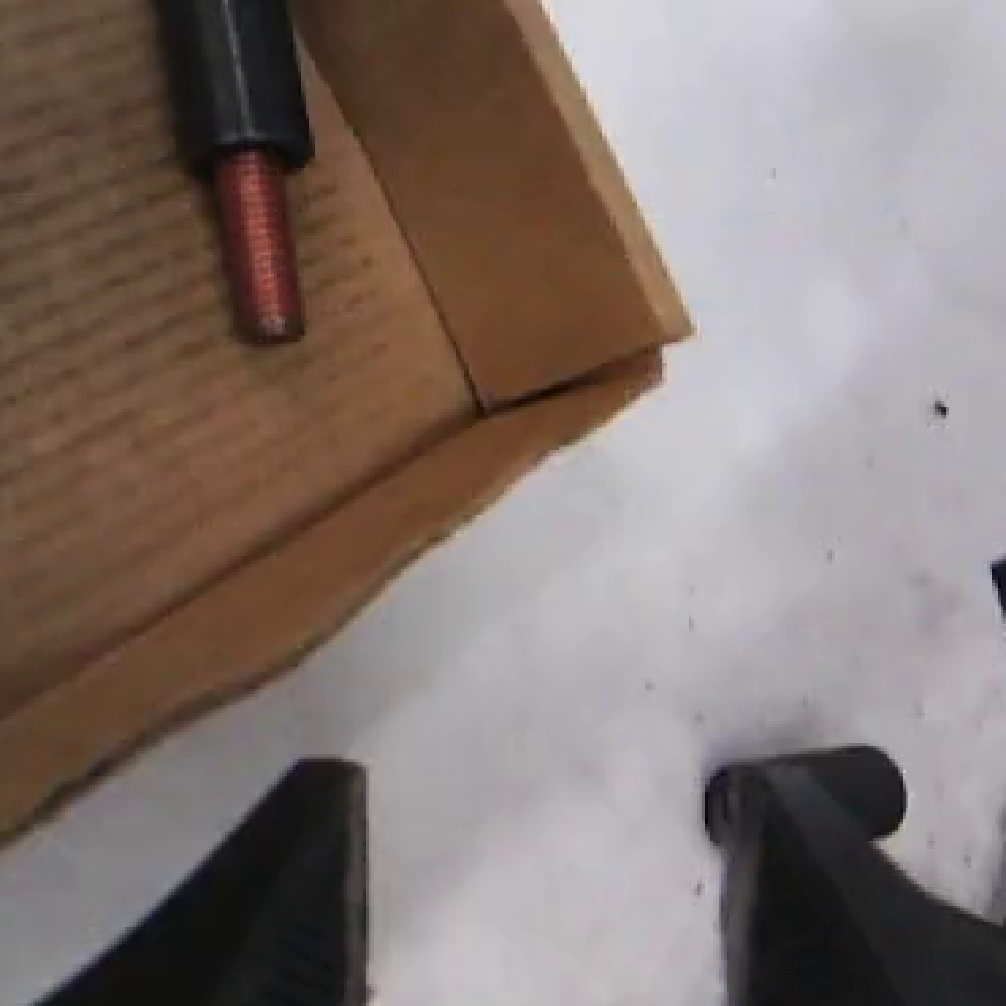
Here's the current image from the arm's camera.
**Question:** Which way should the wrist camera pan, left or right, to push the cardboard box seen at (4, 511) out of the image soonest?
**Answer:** right

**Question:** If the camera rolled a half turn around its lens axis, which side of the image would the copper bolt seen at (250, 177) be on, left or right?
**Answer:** right

